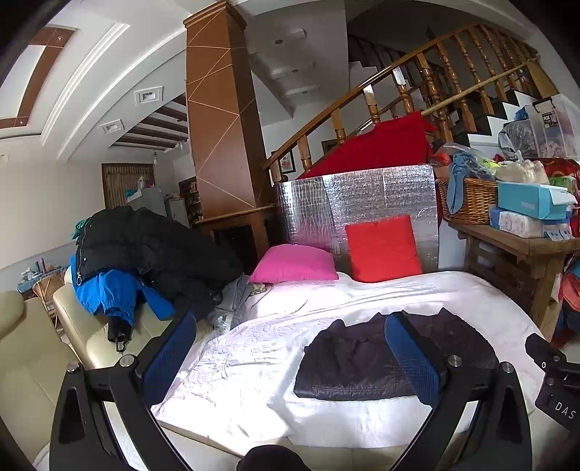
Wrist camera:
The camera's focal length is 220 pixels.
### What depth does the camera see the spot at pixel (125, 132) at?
2597 millimetres.

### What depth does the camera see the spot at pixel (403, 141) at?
1081 millimetres.

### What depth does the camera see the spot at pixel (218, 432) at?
364 millimetres.

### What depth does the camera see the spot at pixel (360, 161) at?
1199 millimetres.

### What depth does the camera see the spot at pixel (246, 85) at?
1222 millimetres.

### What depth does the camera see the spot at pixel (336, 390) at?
400 millimetres.

